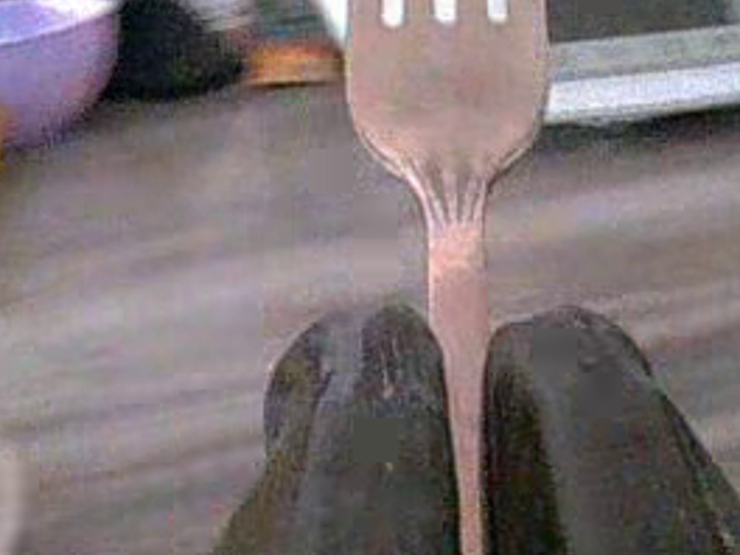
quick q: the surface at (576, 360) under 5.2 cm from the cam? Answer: No
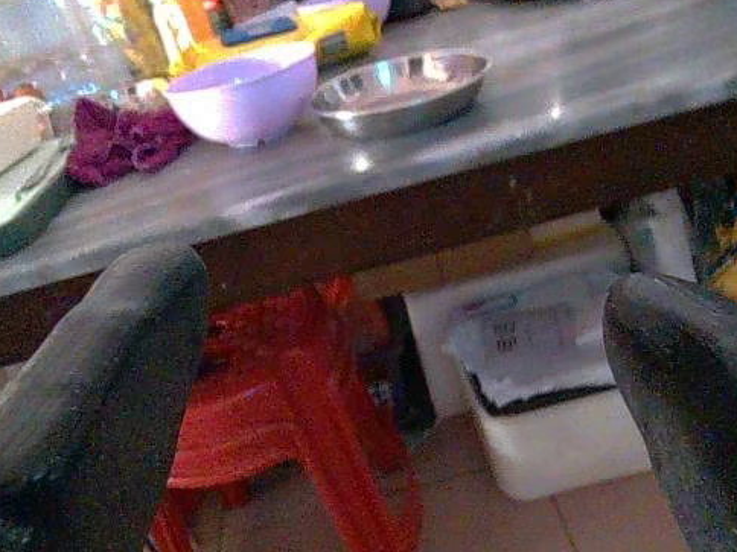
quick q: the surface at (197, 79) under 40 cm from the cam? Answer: No
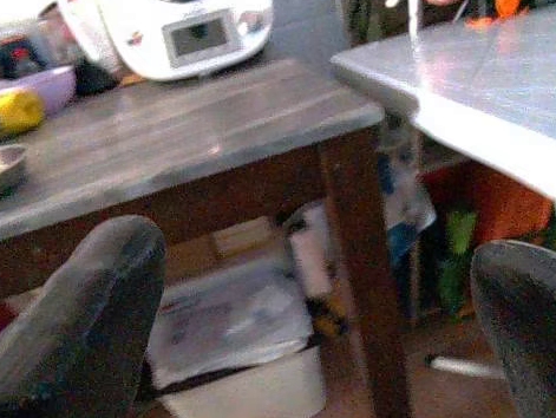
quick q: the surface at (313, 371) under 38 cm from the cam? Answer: No
